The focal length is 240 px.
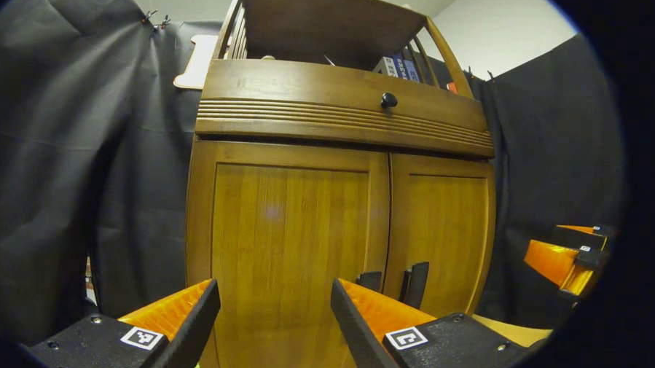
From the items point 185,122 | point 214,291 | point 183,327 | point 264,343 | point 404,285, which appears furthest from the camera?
point 185,122

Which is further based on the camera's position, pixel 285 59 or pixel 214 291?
pixel 285 59

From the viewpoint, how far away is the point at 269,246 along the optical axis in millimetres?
275

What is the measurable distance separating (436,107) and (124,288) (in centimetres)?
96.7

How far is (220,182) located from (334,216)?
0.15 meters

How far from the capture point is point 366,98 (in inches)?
13.43

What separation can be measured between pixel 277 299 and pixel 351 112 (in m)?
0.31

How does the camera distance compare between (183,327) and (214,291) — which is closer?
(183,327)

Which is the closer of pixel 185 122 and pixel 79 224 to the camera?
pixel 79 224

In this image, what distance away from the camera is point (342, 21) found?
56.0cm

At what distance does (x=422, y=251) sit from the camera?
339 mm

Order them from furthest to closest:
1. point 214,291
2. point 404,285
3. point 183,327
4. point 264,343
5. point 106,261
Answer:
point 106,261 → point 404,285 → point 264,343 → point 214,291 → point 183,327

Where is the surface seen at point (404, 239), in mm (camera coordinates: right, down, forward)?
(118, 93, 330)

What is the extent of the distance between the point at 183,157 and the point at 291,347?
0.64 metres

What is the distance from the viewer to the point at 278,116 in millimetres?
295

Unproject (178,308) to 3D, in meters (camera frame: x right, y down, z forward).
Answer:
(-0.072, 0.077, 0.087)

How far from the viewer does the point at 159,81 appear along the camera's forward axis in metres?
0.58

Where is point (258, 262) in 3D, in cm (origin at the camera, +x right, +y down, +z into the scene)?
(-8.2, 11.4, 26.8)

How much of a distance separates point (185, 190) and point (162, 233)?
0.568 feet

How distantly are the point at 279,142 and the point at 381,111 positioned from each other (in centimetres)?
17.1

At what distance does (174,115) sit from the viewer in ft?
1.95

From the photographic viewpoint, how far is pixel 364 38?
0.64 meters

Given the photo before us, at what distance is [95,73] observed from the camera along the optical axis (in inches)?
12.57
